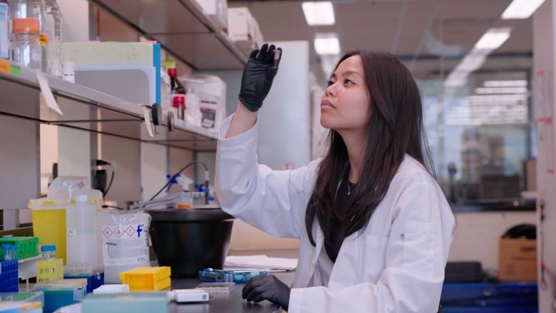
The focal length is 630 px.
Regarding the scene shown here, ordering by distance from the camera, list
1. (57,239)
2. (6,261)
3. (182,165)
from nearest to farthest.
(6,261)
(57,239)
(182,165)

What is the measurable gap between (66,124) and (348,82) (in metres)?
0.90

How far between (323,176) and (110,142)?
1041 mm

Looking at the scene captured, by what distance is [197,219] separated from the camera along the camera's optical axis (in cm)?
188

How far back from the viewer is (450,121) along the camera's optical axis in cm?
761

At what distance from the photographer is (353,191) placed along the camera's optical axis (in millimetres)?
1790

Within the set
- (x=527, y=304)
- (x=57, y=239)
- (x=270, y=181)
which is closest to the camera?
(x=57, y=239)

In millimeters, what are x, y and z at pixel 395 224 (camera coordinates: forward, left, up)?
(1590, -297, -171)

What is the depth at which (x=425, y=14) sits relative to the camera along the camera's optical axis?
671 cm

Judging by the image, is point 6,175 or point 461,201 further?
point 461,201

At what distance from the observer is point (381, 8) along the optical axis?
21.1ft

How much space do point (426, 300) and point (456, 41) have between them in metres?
6.47

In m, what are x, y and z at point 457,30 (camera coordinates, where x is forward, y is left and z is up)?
(7.28, -2.08, 1.46)

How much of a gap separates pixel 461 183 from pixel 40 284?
6.77 metres

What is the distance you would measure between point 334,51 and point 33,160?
6.34m

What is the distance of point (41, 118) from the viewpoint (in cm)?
189

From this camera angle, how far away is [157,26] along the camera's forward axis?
2.63 meters

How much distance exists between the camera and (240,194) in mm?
1878

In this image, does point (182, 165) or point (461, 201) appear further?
point (461, 201)

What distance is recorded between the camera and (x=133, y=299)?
40.5 inches

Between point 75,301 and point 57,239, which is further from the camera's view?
point 57,239

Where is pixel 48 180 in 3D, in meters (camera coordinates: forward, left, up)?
(1.99, 0.72, -0.07)

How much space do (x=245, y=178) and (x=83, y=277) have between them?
57cm
